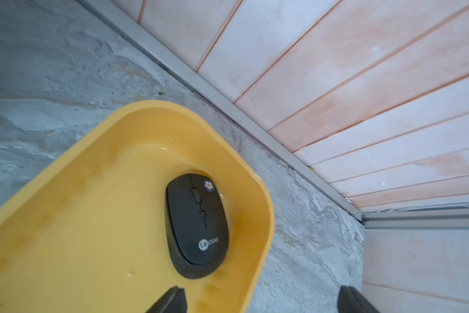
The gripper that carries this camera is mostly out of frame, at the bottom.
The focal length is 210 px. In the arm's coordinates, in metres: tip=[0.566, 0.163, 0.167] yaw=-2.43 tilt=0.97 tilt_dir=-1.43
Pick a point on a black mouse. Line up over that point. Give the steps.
Black mouse: at (196, 225)
Going straight down, the gripper lands at: (180, 272)
Offset right in the image ≈ 0.008 m
Offset up in the image ≈ 0.040 m
Image right, in the arm's axes = (cos(yaw), sin(yaw)) = (cos(-2.43), sin(-2.43)) = (-0.757, -0.653)
Image up, in the arm's axes = (-sin(yaw), cos(yaw)) = (0.653, -0.757)
Move = offset right * image right + offset up * image up = 0.008 * (-0.757, -0.653) + 0.040 * (0.653, -0.757) = (0.020, -0.036) m
Target = tip + move = (0.566, 0.163) + (0.020, -0.036) = (0.586, 0.127) m
Distance to move = sqrt(0.020^2 + (-0.036)^2) = 0.041 m
Lined up to begin with (within 0.02 m)? 0.041 >= 0.02, so no
